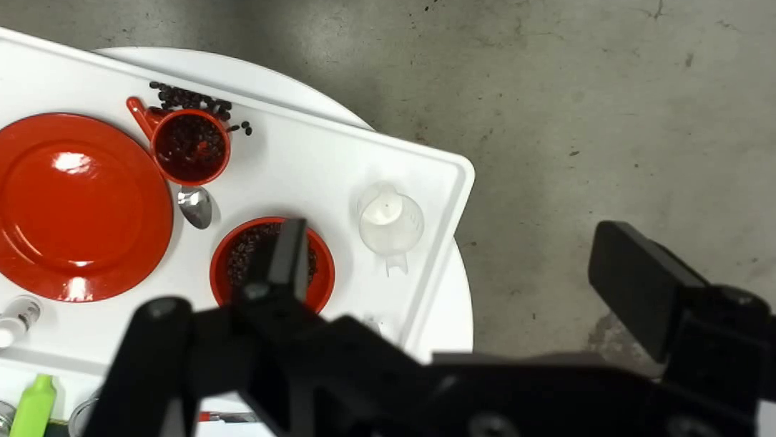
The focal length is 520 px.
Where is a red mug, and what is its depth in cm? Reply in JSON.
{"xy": [190, 170], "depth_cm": 63.1}
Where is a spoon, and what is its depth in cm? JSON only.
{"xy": [193, 199], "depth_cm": 68.8}
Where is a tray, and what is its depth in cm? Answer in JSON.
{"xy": [28, 76], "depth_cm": 65.1}
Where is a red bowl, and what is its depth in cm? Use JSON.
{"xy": [323, 278], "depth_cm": 70.5}
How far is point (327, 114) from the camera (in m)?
0.690
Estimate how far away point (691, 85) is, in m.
1.516
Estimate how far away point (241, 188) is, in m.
0.703
